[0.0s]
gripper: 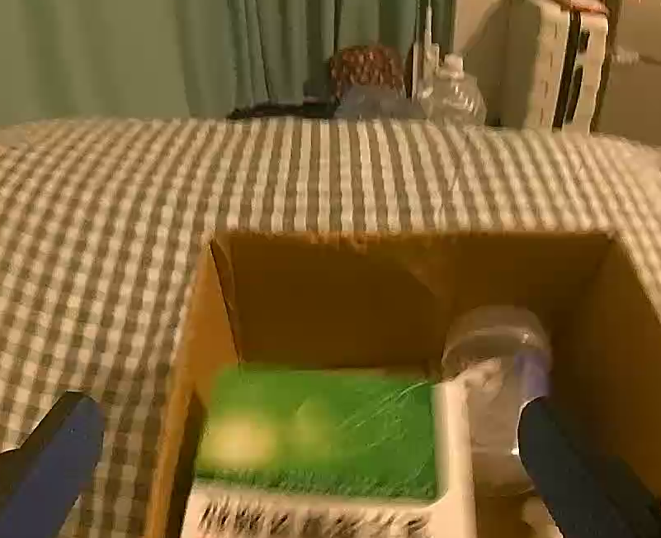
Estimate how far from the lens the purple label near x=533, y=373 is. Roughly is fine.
0.22m.
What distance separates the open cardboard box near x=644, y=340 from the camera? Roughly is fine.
0.19m.
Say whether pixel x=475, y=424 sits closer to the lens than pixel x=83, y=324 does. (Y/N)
Y.
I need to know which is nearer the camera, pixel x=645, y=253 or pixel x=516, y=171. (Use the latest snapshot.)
Pixel x=645, y=253.
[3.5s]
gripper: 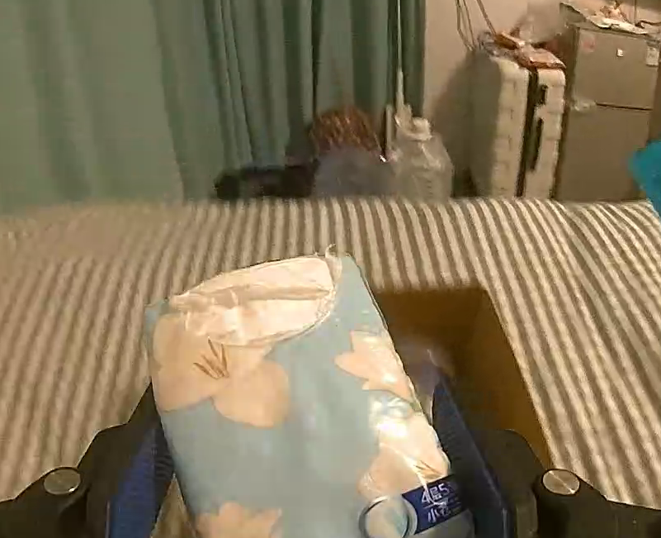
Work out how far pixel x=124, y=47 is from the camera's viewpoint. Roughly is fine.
1.11m.
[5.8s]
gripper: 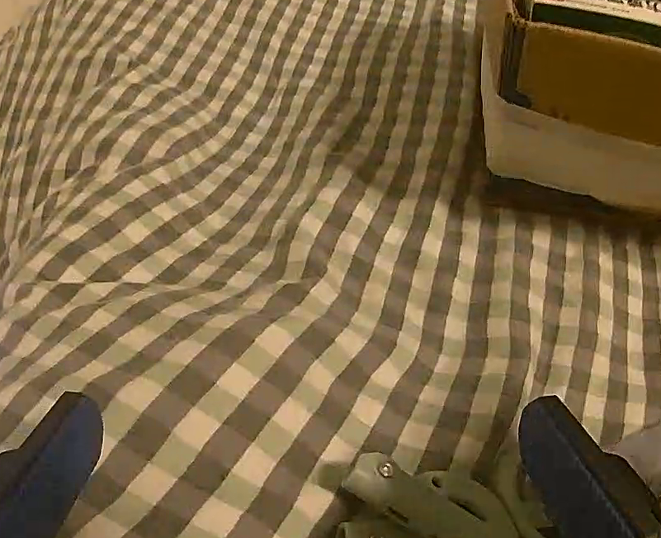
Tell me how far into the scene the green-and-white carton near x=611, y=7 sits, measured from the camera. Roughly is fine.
0.17m.
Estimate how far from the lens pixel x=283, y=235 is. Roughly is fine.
0.22m.
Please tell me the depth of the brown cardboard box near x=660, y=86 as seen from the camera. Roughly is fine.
0.16m.
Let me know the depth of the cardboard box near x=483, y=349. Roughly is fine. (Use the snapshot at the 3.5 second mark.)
0.37m.
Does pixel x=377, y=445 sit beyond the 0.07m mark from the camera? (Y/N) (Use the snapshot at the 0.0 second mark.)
Y.
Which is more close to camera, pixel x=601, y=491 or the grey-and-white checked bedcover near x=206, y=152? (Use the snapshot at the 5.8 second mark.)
Pixel x=601, y=491.
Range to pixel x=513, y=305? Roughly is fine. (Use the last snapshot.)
0.20m.
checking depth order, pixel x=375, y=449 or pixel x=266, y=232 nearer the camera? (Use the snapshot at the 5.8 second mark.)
Pixel x=375, y=449.
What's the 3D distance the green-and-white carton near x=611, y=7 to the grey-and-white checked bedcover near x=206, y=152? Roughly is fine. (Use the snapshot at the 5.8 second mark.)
0.22m.
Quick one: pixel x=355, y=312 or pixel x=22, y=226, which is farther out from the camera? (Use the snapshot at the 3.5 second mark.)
Pixel x=22, y=226.
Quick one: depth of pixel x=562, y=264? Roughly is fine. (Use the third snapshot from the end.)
0.25m.
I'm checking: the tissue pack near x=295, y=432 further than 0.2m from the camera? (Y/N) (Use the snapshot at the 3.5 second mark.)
N.
